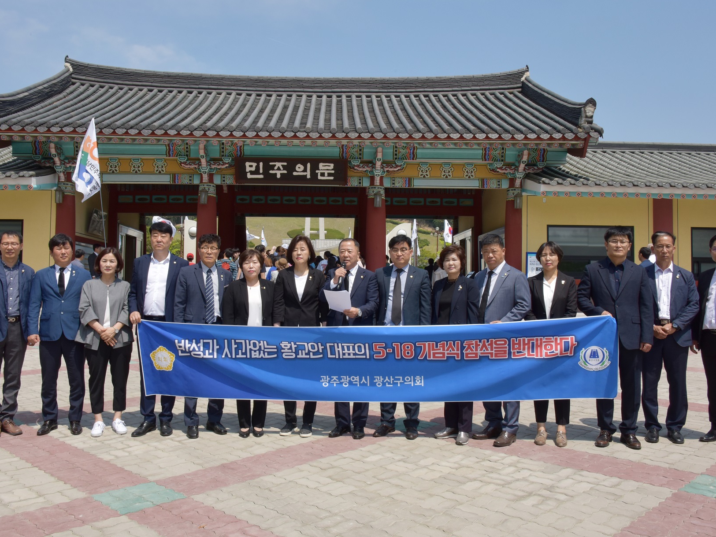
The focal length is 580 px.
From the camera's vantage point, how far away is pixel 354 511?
3.54 metres

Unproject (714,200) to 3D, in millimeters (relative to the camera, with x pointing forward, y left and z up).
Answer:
(13865, -8400, 1601)

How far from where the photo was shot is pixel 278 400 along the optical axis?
6.01 meters

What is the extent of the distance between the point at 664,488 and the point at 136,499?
11.4 ft

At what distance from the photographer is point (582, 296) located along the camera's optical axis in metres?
5.28

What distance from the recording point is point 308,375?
5.14 metres

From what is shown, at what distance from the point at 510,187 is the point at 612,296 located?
7.67 metres

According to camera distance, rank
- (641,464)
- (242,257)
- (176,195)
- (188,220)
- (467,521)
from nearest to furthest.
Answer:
(467,521) → (641,464) → (242,257) → (176,195) → (188,220)

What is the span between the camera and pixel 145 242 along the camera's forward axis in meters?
18.0

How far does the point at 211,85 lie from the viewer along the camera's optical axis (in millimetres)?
15548

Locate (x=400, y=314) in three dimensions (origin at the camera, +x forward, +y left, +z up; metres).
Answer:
(5.28, -0.38, -0.42)

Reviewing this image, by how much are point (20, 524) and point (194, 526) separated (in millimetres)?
1002

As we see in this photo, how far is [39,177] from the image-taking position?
1169cm

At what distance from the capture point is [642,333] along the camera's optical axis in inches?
197

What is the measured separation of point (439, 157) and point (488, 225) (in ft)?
10.7

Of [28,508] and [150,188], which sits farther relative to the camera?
[150,188]

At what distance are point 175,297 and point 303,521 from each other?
102 inches

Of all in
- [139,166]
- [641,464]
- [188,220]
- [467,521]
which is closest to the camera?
[467,521]

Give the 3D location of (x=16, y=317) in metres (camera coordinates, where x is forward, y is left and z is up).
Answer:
(5.15, 3.05, -0.44)

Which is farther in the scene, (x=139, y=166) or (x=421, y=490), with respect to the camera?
(x=139, y=166)

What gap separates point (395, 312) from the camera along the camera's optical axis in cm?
529

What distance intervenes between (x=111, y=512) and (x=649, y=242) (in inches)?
492
